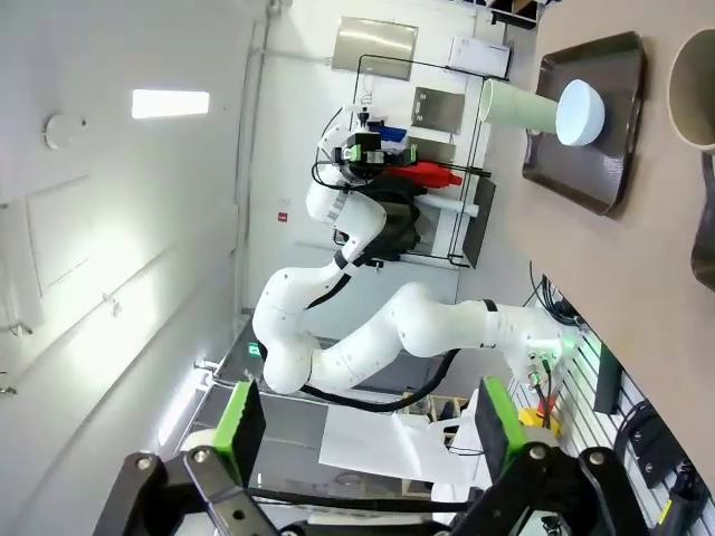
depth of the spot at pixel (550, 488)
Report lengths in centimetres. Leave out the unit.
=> 8.5
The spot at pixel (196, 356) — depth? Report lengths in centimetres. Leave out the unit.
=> 346.7
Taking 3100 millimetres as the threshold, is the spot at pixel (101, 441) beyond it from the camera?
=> nope
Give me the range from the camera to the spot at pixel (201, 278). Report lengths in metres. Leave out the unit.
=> 3.416
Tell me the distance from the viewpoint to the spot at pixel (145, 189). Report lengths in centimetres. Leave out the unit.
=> 221.8
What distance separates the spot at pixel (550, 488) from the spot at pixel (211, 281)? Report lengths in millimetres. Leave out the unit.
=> 3862
